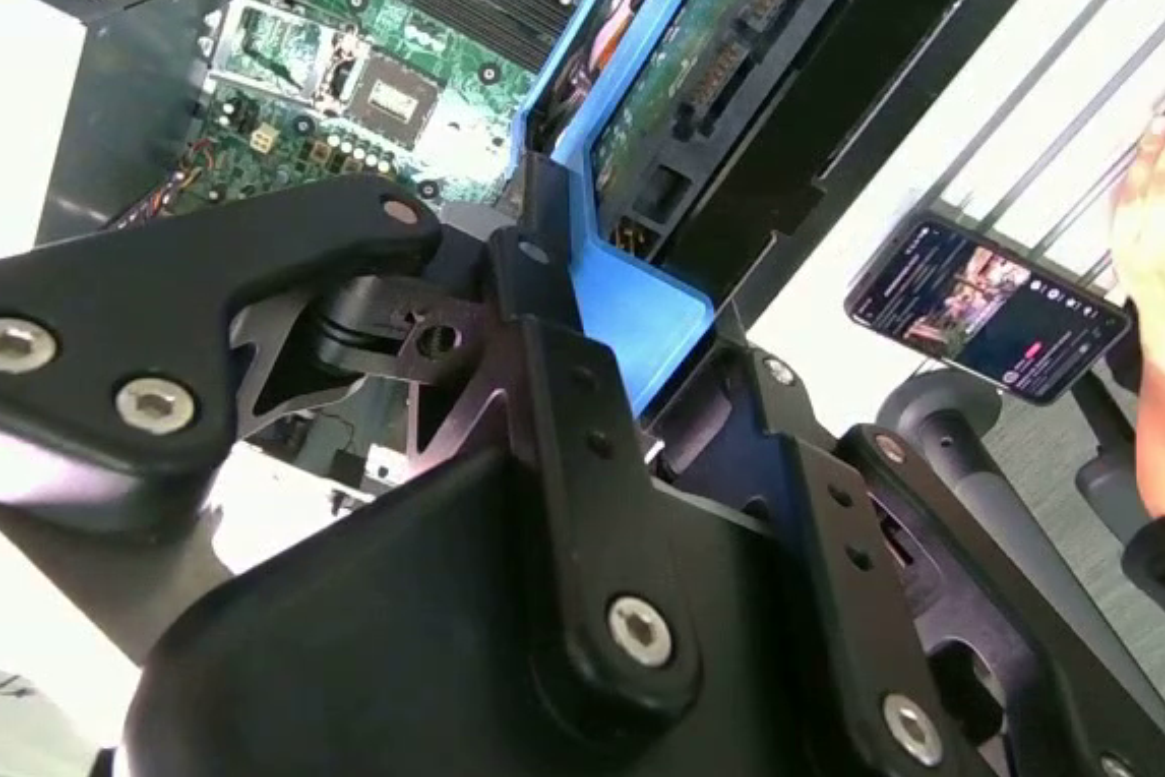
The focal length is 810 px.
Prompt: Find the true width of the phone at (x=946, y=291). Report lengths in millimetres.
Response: about 80 mm

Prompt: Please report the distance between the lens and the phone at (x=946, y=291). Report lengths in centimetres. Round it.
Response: about 48 cm

